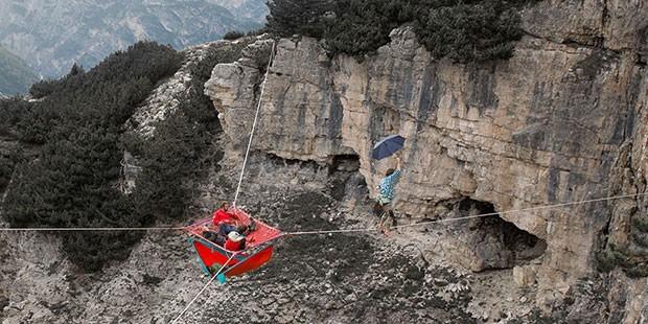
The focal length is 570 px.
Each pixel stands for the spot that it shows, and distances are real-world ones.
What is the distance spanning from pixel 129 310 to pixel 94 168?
722cm

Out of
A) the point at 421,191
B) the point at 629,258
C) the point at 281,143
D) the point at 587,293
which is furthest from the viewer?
the point at 281,143

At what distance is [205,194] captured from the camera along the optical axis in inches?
1025

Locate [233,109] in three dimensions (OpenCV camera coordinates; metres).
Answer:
(-4.14, -2.42, 25.94)

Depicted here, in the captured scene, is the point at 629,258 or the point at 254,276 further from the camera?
the point at 254,276

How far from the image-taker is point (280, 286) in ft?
71.1

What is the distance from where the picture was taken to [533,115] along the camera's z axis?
18.0 meters

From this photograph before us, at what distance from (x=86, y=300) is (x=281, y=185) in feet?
30.8

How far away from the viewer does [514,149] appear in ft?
60.7

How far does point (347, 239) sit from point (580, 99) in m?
10.4

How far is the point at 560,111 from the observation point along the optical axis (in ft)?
56.9

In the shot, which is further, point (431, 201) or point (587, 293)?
point (431, 201)

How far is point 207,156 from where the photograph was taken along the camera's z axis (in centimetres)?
2691

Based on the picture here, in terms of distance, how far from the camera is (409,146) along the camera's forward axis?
21.5 meters

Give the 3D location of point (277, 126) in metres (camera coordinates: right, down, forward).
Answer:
(-2.07, -1.56, 25.25)

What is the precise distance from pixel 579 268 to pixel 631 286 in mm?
3240

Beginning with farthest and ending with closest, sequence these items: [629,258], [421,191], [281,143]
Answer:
[281,143], [421,191], [629,258]

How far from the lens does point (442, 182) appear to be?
69.0 feet

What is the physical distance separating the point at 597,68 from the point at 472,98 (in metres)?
4.05

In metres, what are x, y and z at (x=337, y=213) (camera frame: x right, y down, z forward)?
(0.56, 2.21, 24.25)

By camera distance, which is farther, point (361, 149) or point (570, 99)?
point (361, 149)

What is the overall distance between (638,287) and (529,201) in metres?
5.12

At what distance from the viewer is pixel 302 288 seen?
2150cm
